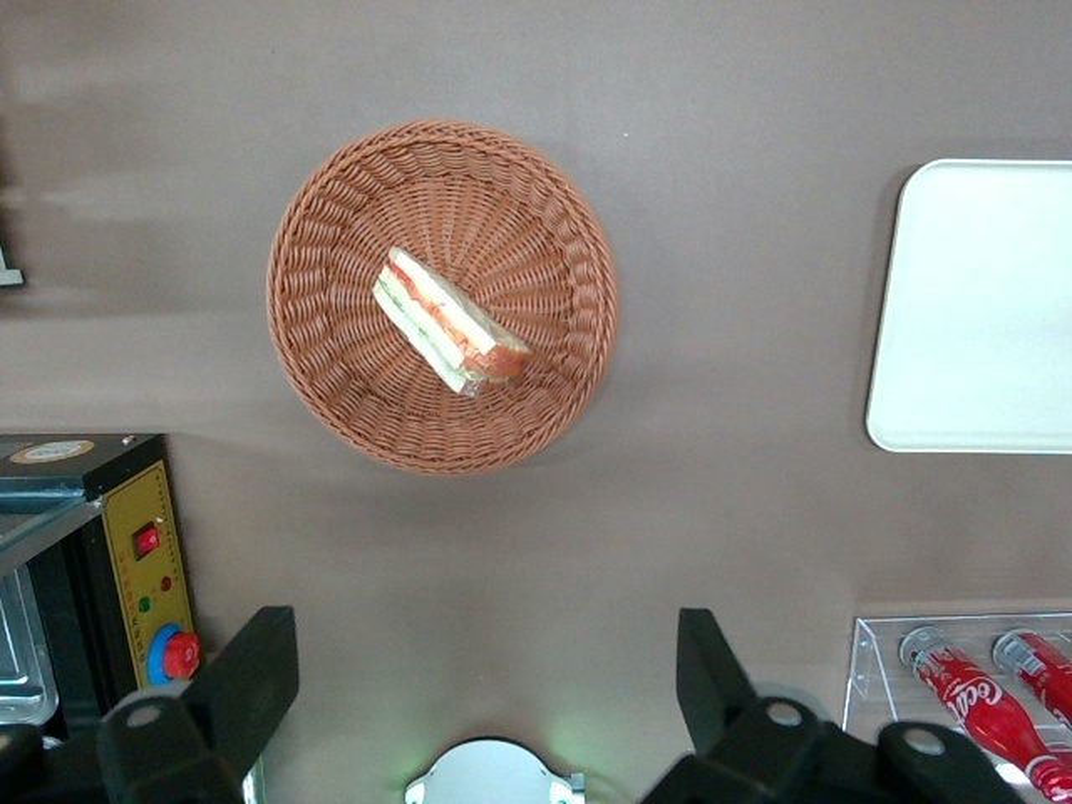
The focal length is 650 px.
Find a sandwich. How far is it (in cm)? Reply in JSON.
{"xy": [444, 319], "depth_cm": 50.1}
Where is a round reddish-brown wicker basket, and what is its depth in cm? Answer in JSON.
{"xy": [335, 386], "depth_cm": 58.5}
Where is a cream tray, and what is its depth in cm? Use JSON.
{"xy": [980, 302], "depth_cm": 58.9}
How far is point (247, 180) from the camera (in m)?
0.56
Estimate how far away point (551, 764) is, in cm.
72.7
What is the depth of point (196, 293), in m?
0.59
